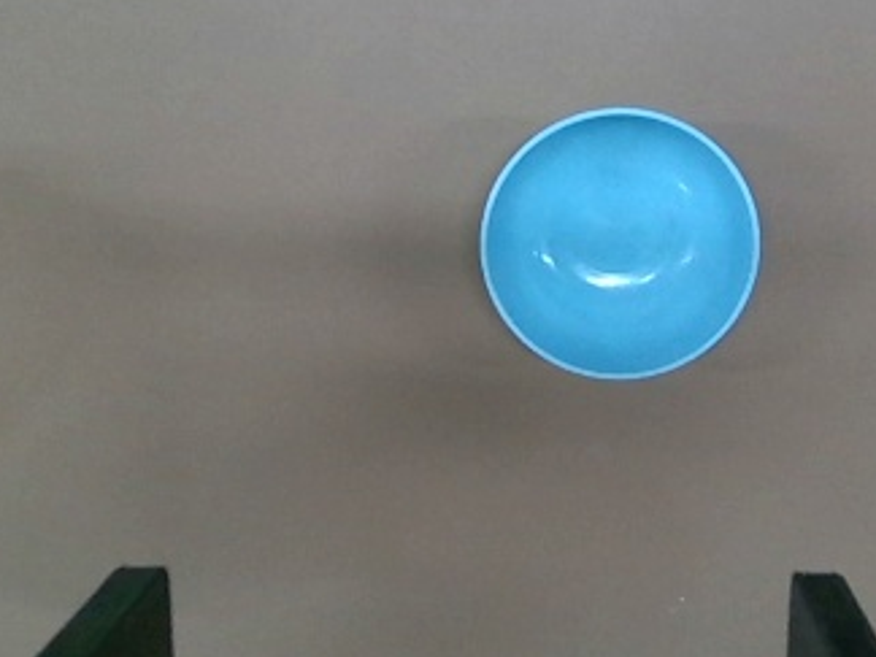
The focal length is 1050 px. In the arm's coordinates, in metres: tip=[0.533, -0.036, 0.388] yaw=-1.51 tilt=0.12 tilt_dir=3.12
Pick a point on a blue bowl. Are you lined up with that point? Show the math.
Blue bowl: pixel (617, 220)
Spot straight below the gripper: (538, 164)
Offset right in the picture: about 0.040 m
Offset up in the picture: about -0.032 m
Picture right, in the arm's axes = (cos(yaw), sin(yaw)) = (cos(-1.51), sin(-1.51)) = (0.061, -0.998)
Picture up, in the arm's axes = (-sin(yaw), cos(yaw)) = (0.998, 0.061)
Move = offset right * picture right + offset up * picture up = 0.040 * (0.061, -0.998) + (-0.032) * (0.998, 0.061) = (-0.029, -0.042) m
New position = tip + move = (0.533, -0.036) + (-0.029, -0.042) = (0.504, -0.078) m
Length of the move = sqrt((-0.029)^2 + (-0.042)^2) = 0.051 m
Lined up (within 0.02 m)? 0.051 >= 0.02, so no
